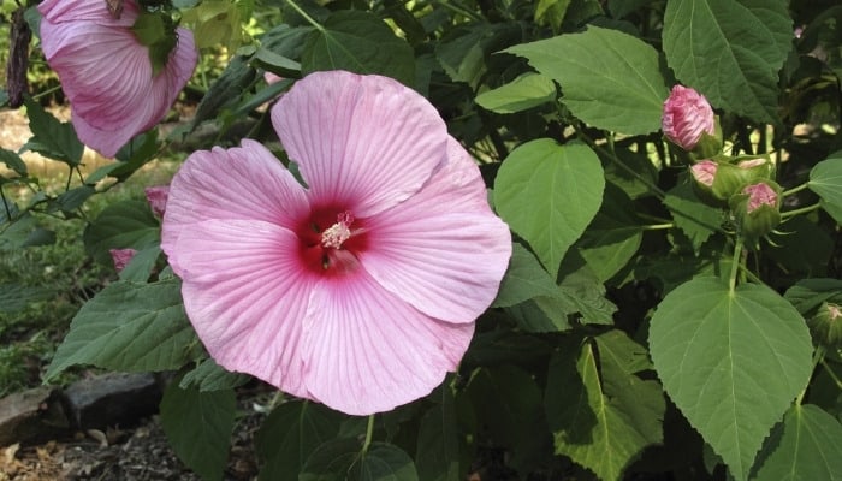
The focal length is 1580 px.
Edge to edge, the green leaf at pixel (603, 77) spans 65 mm.
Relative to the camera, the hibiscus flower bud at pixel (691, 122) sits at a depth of 1015 mm.
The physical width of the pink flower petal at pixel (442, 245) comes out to 95 mm.
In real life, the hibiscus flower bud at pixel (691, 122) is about 50 mm long.
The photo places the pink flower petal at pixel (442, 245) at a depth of 897 mm.
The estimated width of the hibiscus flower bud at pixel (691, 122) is 34 mm.
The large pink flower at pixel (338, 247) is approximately 193 mm in width.
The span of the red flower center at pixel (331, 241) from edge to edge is 39 mm.
